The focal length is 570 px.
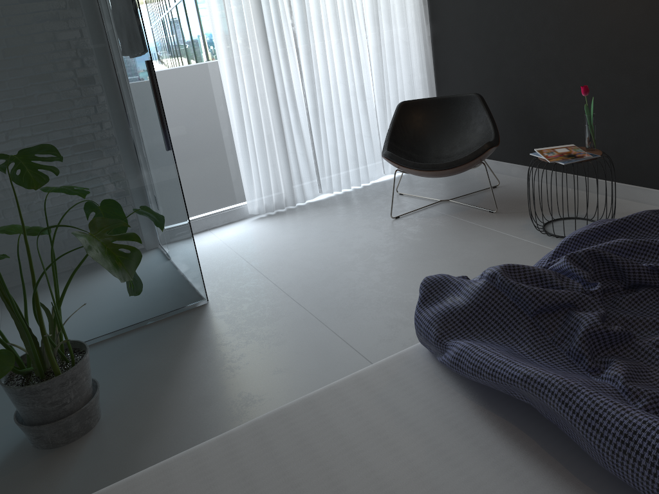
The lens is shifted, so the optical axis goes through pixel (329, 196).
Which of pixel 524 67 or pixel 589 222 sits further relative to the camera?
pixel 524 67

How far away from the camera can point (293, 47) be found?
4.19 metres

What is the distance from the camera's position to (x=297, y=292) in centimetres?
297

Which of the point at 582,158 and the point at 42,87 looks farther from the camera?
the point at 582,158

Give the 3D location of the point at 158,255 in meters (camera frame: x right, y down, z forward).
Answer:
(-0.86, 0.29, 2.85)

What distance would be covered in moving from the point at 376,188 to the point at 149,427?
2853mm

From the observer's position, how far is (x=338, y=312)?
2.70 metres

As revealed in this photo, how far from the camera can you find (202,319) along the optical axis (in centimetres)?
284

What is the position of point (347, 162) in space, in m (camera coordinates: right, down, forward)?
(0.15, -0.27, 4.56)

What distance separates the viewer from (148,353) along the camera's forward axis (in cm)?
260

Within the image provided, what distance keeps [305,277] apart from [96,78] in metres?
1.46

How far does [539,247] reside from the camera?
120 inches

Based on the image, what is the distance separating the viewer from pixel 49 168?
7.17 ft

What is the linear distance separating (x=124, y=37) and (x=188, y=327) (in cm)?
140

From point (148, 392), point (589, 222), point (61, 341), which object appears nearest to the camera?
point (61, 341)

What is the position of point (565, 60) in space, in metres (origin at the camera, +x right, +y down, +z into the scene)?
(1.51, -0.87, 3.65)

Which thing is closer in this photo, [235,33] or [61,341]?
[61,341]

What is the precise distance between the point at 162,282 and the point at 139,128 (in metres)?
0.78

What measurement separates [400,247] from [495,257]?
56 centimetres

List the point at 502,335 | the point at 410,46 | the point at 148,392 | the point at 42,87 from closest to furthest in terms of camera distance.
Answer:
the point at 502,335
the point at 148,392
the point at 42,87
the point at 410,46

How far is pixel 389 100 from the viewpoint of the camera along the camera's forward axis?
4643 mm

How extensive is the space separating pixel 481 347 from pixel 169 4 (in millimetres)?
3372

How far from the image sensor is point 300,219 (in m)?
4.12
